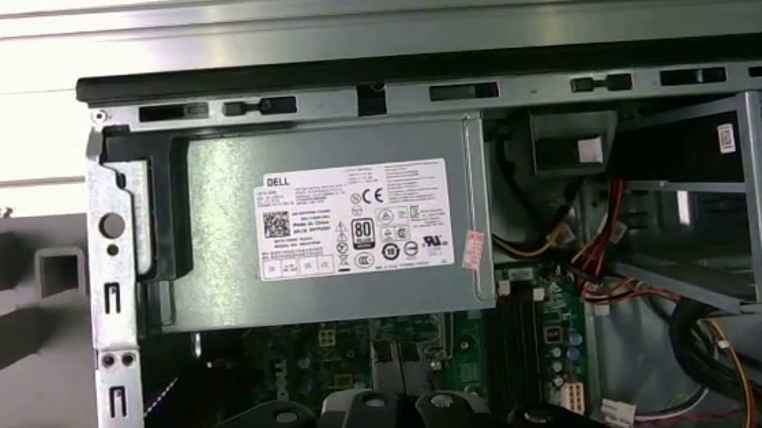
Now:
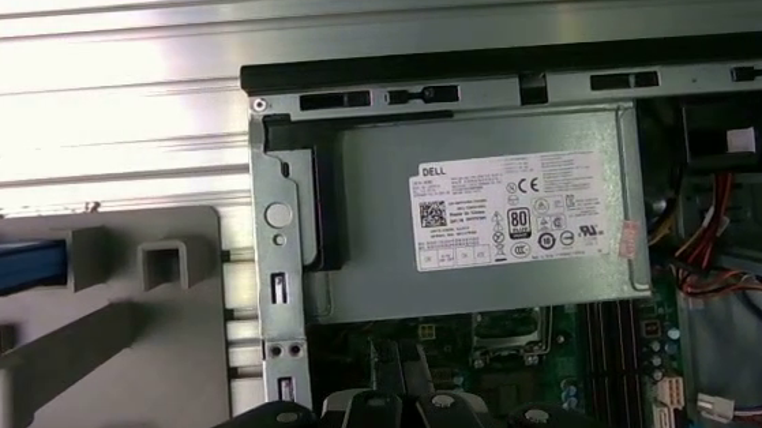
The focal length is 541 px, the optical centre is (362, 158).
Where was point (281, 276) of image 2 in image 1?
[115, 286]
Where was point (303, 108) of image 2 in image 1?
[142, 119]
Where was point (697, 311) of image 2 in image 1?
[604, 317]
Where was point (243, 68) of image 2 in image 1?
[80, 80]
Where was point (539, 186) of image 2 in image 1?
[383, 196]
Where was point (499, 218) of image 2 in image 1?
[343, 229]
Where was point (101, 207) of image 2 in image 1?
[13, 213]
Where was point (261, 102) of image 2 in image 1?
[100, 114]
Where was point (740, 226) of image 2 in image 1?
[644, 233]
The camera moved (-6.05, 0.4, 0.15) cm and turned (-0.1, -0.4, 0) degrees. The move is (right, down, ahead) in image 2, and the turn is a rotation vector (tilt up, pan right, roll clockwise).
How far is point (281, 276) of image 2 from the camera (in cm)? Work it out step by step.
Match in image 1: (115, 286)
Lens distortion: small
Without the rotation = (115, 286) rotated by (0.1, 0.4, 0) degrees = (120, 285)
Parallax in x = 120 - 281 = -161 px
Pixels from centre = 120 - 362 = -242 px
Depth = (focal length · move right - pixels from centre · move ahead) / parallax = (541 · (-6.05) - (-242) · 0.15) / (-161) = (-3273.05 - (-36.3)) / (-161) = -3236.75 / (-161) = 20.1 cm
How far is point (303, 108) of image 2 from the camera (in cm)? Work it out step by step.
Match in image 1: (142, 119)
Lens distortion: small
Without the rotation = (142, 119) rotated by (0.1, 0.4, 0) degrees = (146, 118)
Parallax in x = 146 - 303 = -157 px
Pixels from centre = 146 - 362 = -216 px
Depth = (focal length · move right - pixels from centre · move ahead) / parallax = (541 · (-6.05) - (-216) · 0.15) / (-157) = (-3273.05 - (-32.4)) / (-157) = -3240.65 / (-157) = 20.6 cm
